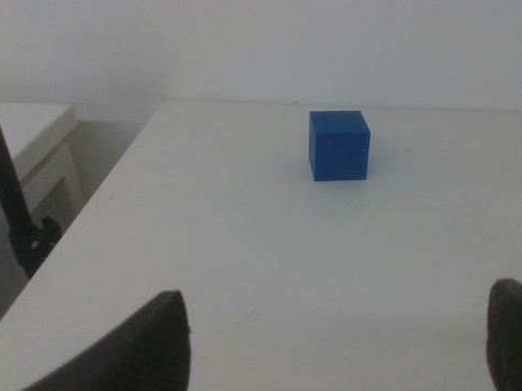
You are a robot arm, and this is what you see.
Q1. What width must the gripper clear to close on the blue cube seen at [339, 146]?
[A] 12 cm [B] 6 cm
A1. [B]

Q2. I want to know how far the dark stand pole seen at [4, 186] is from the camera.
[A] 28 cm [B] 43 cm
A2. [B]

Q3. Measure the straight-line distance from the dark stand pole seen at [4, 186] to the blue cube seen at [339, 146].
[A] 14 cm [B] 30 cm
A3. [B]

